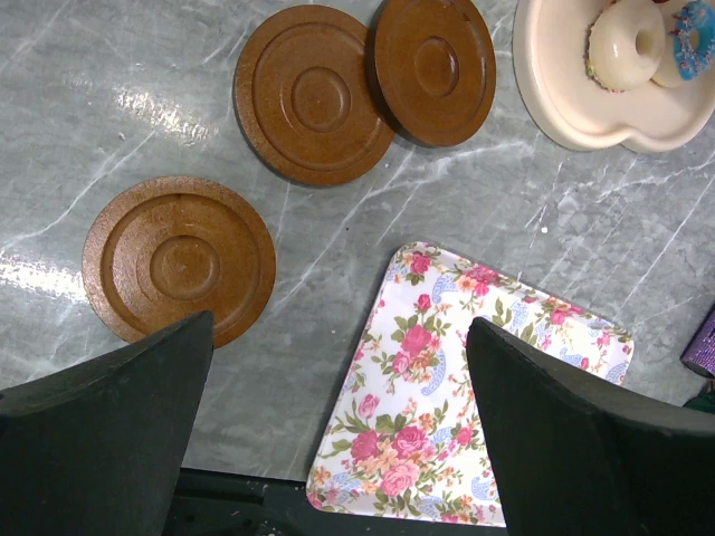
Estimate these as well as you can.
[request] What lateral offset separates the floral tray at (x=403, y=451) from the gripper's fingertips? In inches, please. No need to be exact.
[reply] 2 inches right
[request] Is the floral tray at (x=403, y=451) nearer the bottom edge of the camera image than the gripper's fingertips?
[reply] yes
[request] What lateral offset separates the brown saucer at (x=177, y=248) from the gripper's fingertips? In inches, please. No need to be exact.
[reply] 4 inches left
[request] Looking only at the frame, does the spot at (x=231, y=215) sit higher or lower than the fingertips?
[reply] higher
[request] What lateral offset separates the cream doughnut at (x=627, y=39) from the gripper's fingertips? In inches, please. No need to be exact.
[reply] 9 inches right
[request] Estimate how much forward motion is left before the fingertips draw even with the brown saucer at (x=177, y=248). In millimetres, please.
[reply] 95 millimetres
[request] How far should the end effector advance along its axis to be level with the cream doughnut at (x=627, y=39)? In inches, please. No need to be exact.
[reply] 11 inches
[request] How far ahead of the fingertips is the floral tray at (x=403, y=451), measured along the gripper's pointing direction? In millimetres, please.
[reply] 33 millimetres
